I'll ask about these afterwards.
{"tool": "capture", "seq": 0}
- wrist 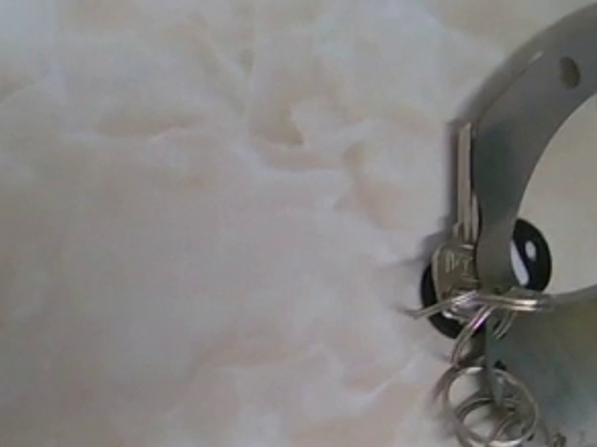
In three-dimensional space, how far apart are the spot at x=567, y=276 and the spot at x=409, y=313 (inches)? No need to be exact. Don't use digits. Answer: two inches
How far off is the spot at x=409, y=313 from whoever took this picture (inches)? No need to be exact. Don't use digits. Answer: eight inches
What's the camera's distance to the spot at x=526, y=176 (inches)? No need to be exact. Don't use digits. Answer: nine inches
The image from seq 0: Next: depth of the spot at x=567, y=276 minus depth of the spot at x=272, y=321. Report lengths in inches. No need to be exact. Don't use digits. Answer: two inches
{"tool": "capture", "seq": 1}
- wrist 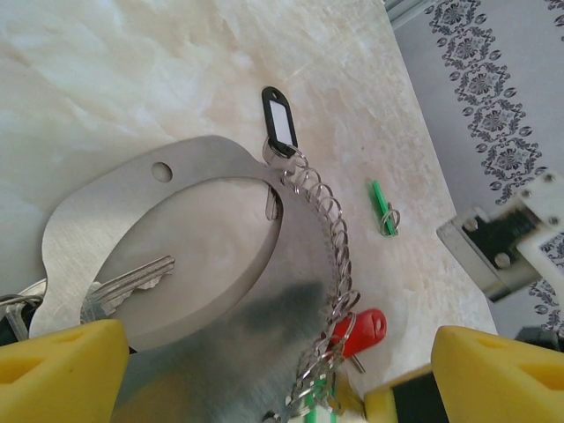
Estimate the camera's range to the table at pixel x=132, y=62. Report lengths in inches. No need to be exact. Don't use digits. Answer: six inches
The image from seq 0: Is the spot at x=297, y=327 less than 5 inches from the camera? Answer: nope
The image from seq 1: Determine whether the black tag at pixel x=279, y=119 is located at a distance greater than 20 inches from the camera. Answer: nope
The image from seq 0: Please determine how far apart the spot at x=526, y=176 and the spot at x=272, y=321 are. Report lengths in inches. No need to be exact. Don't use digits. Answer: four inches
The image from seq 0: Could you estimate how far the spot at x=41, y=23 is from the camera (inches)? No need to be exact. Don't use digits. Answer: seven inches
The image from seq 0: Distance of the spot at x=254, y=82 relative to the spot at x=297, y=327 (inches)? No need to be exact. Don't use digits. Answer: two inches
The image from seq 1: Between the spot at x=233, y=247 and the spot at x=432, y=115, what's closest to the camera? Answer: the spot at x=233, y=247
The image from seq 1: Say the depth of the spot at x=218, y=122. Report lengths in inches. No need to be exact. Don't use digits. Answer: seven inches
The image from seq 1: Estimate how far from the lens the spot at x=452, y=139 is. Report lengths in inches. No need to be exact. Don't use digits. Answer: twenty-one inches
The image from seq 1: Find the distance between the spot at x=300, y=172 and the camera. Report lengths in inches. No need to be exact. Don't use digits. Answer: nine inches
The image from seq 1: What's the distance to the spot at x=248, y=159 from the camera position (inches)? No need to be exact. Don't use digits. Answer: seven inches
